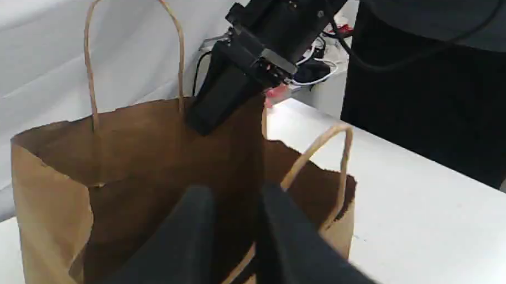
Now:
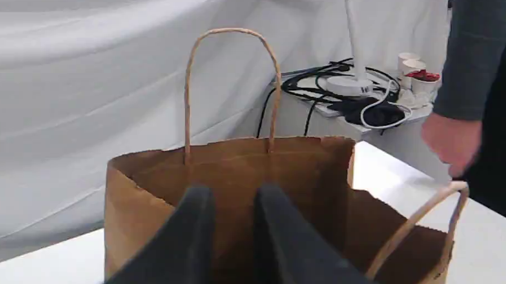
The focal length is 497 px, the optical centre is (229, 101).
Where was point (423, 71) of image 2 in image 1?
[346, 25]
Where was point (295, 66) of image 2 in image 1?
[219, 31]
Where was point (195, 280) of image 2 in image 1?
on the gripper
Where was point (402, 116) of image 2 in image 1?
[328, 71]
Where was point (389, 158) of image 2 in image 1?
[314, 113]
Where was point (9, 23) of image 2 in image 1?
out of view
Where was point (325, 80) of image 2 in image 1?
hidden
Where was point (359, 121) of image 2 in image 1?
[287, 81]
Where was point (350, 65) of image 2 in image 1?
hidden
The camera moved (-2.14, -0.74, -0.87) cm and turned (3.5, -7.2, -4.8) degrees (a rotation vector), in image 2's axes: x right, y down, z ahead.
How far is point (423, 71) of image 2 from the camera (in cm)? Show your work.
Same point in image 1: (346, 25)
Lens distortion: small
Without the rotation = (346, 25) rotated by (-3.5, 7.2, 4.8) degrees = (418, 66)
Parallax in x = 418 − 423 = -5 px, too small to triangulate
Depth by eye ≈ 167.0 cm
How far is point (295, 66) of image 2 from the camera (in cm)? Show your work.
Same point in image 1: (219, 31)
Lens distortion: small
Without the rotation = (219, 31) rotated by (-3.5, 7.2, 4.8) degrees = (286, 63)
Parallax in x = 286 − 295 = -9 px, too small to triangulate
Depth by eye ≈ 169.8 cm
